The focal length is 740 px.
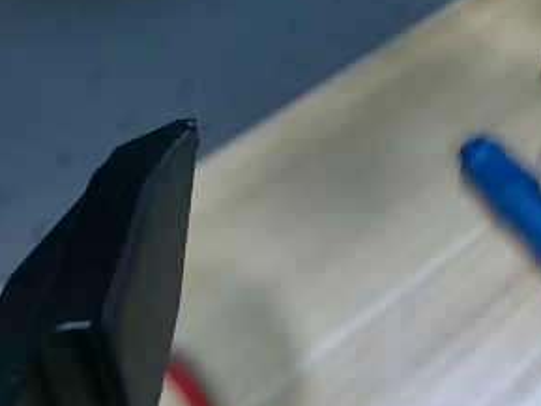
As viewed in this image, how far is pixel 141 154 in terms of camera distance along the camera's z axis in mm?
111

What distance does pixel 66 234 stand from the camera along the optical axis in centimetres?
9.6

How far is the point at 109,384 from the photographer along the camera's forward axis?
0.295 ft

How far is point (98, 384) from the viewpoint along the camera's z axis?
90 mm

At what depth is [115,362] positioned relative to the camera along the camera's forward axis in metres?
0.09

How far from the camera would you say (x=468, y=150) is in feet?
0.91

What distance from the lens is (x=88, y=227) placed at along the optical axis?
3.82 inches
